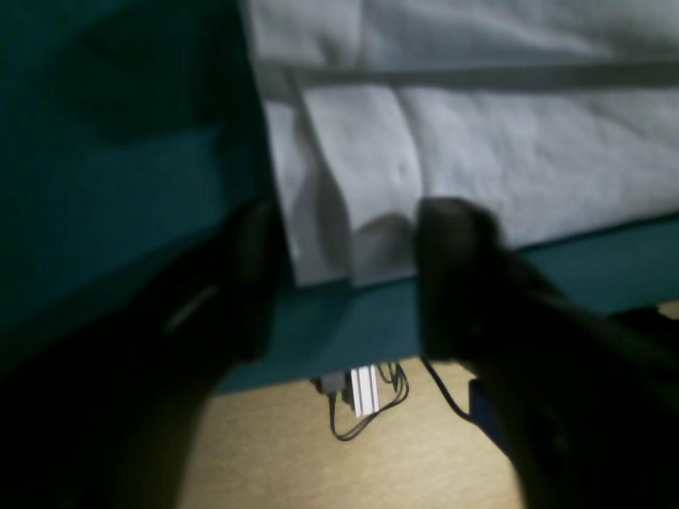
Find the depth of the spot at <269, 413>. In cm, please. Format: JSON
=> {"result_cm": 86.3}
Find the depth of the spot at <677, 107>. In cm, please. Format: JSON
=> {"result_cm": 14.7}
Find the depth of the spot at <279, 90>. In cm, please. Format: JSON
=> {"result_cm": 10.6}
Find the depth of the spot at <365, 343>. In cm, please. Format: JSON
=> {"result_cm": 13.8}
